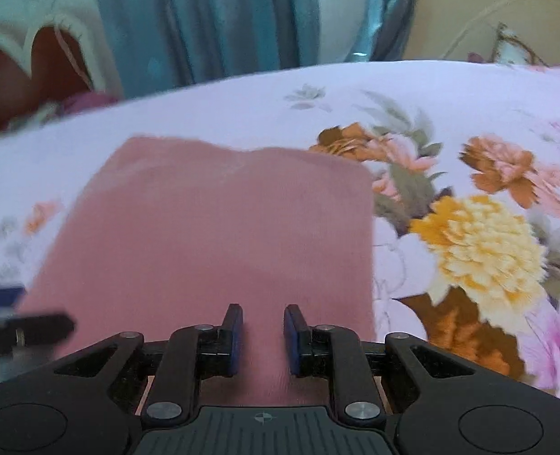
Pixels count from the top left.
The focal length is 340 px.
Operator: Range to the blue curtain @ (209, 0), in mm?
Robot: Looks like 999 mm.
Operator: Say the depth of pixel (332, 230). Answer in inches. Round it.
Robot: 8 in, roughly.
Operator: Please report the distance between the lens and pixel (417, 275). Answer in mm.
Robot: The depth is 215 mm.
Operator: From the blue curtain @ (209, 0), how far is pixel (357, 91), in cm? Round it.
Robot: 95 cm
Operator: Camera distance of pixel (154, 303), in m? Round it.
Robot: Somewhere near 0.16 m.
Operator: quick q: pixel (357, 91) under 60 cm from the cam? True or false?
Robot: true
